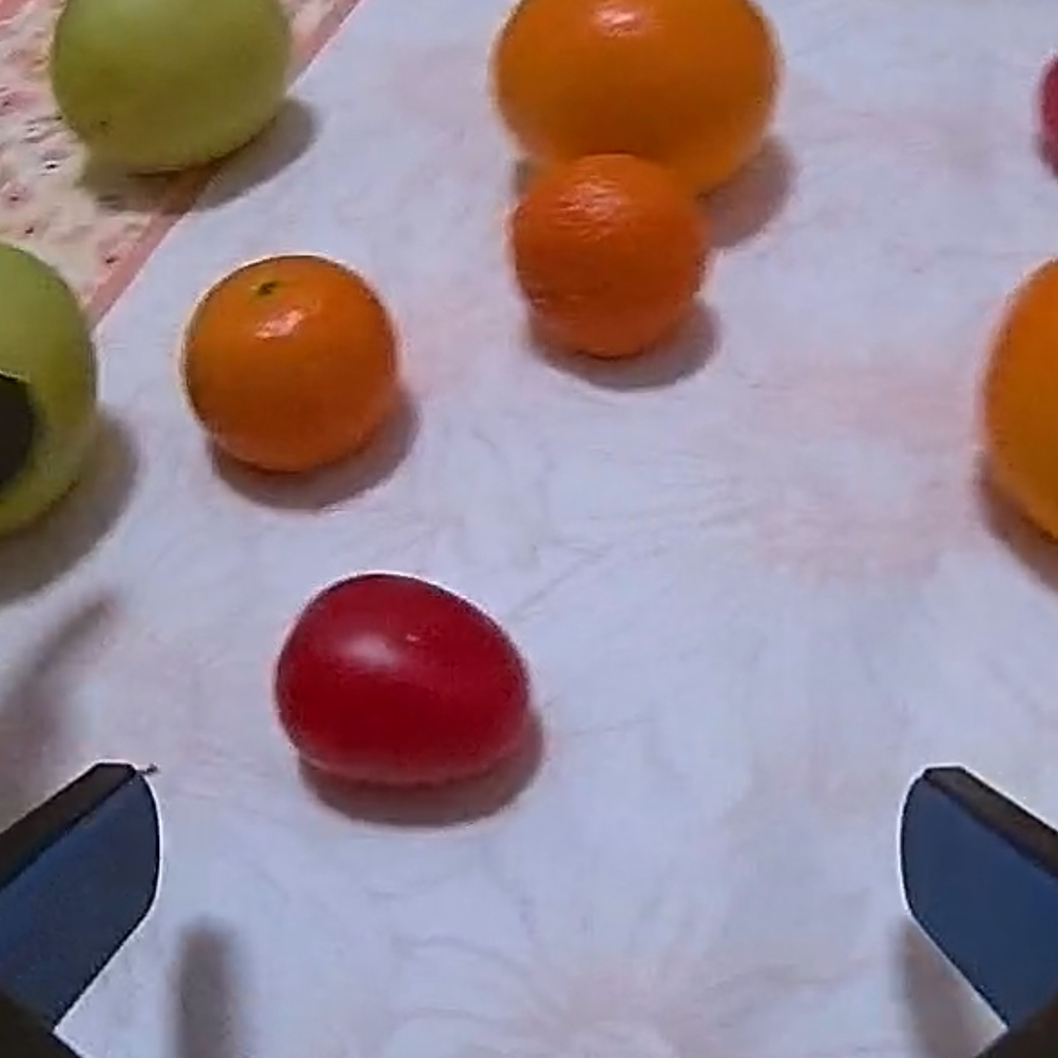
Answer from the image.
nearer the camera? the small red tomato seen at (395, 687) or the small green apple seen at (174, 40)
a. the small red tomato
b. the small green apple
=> a
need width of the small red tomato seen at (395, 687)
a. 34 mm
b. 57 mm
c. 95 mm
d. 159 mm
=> a
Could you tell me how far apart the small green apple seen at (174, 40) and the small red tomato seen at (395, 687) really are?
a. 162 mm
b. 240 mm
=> a
